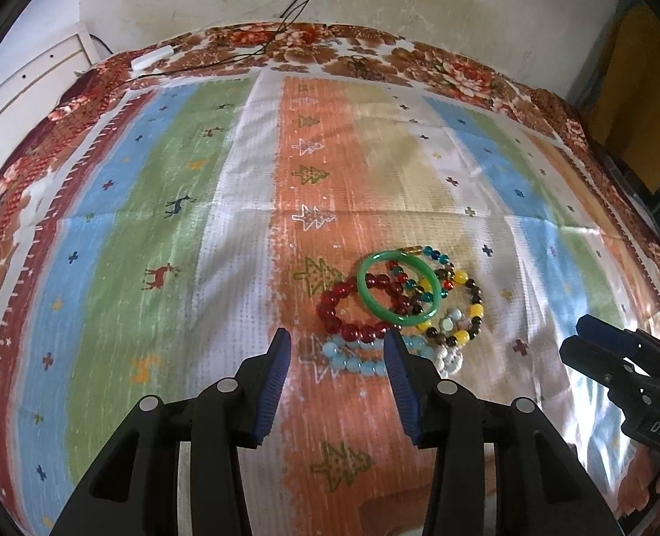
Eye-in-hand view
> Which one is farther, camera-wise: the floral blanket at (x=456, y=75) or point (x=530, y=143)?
The floral blanket at (x=456, y=75)
